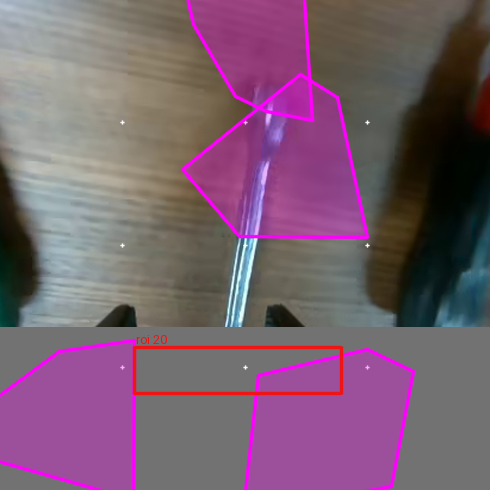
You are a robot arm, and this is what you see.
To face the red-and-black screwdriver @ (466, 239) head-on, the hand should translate 3 inches to the right and 1 inch up.
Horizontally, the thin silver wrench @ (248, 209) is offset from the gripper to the right.
